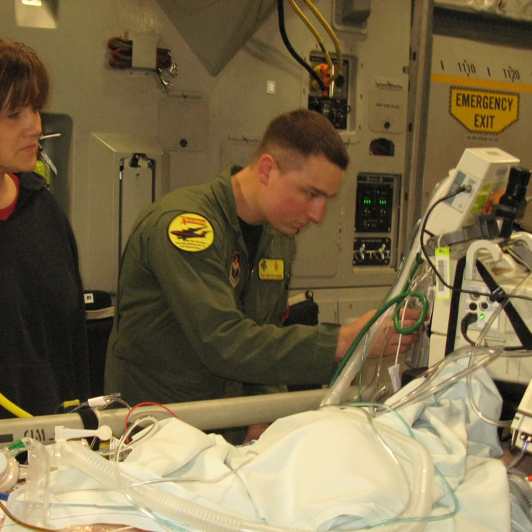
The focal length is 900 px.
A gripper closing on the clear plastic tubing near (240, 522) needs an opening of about 0.02 m.
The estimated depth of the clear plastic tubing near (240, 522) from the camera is 1.46 m.
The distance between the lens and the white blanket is 1.53 m.
